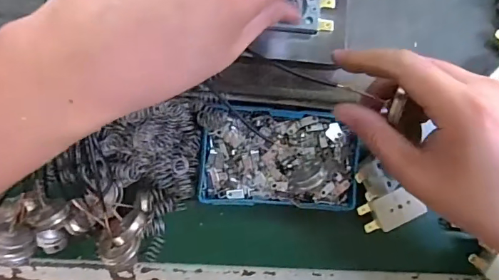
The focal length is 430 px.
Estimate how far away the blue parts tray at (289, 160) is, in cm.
30.5
